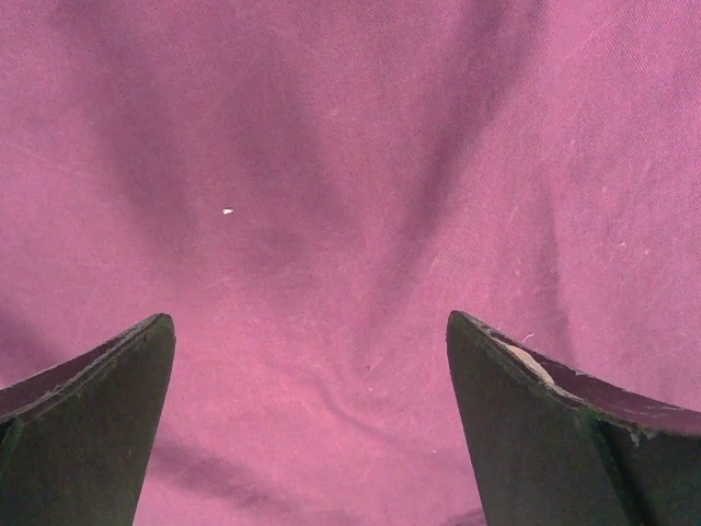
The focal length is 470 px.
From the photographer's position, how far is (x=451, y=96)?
171 mm

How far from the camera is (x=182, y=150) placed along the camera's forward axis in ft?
0.566

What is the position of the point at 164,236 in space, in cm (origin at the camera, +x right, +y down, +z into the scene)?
(-7.6, -1.1, 18.7)

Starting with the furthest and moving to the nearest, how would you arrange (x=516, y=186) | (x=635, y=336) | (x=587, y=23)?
1. (x=635, y=336)
2. (x=516, y=186)
3. (x=587, y=23)

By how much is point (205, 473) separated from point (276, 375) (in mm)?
79

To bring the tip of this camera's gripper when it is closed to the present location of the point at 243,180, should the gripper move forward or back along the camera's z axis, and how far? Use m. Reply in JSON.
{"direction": "forward", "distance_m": 0.031}

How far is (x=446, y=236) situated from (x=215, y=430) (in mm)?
150

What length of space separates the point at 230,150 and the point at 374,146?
5.4 centimetres

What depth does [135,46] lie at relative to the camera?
0.156 m

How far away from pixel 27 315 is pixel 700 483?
0.762 ft

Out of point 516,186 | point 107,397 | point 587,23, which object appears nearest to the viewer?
point 107,397

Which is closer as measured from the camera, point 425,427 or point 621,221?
point 621,221

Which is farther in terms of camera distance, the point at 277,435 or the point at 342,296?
the point at 277,435

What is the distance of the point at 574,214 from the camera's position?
0.196 meters

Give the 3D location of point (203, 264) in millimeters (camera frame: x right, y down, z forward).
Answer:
(-62, 1, 194)

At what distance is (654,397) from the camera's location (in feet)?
0.801

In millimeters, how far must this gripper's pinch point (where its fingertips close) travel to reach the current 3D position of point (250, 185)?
64

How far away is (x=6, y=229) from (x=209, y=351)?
0.098 meters

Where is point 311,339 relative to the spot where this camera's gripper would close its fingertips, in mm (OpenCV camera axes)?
(-4, 16, 66)

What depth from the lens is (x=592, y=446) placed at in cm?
7.4

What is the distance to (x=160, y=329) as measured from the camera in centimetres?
13.2

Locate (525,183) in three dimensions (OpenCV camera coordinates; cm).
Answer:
(6.7, -3.1, 18.9)

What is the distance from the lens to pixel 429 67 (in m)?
0.166

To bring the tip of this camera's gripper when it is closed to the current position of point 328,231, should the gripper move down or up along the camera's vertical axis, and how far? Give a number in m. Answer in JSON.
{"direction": "up", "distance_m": 0.032}

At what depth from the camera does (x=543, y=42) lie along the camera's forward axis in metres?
0.166

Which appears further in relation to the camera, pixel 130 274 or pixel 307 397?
pixel 307 397

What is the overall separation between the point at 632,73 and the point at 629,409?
0.463 feet
